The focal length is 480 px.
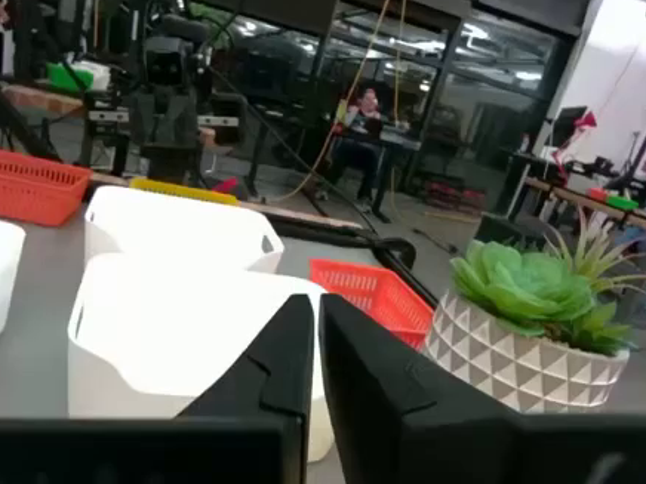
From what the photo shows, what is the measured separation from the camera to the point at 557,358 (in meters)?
0.32

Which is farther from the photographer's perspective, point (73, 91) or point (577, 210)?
point (577, 210)

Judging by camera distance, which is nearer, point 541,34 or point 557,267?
point 557,267

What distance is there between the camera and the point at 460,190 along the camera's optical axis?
4.83 metres

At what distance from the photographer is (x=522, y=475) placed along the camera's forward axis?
0.04m

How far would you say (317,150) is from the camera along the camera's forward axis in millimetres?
4273

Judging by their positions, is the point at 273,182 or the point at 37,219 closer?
the point at 37,219

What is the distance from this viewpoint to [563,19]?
4.52 m

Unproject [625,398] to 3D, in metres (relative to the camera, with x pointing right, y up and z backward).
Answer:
(1.457, -0.759, -2.464)

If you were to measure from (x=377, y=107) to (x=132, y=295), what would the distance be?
4.11 metres

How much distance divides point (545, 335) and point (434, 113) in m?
4.57

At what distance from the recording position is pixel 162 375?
361 millimetres

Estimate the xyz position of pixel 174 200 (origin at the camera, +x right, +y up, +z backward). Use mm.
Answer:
(-174, 48, -551)

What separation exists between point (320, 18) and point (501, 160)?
2.16 metres

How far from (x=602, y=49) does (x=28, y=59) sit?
432.8 cm

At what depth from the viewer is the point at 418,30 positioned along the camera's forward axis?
4398 millimetres

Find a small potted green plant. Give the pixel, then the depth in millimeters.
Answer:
(535, 316), 323 millimeters

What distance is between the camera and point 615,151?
4052 millimetres
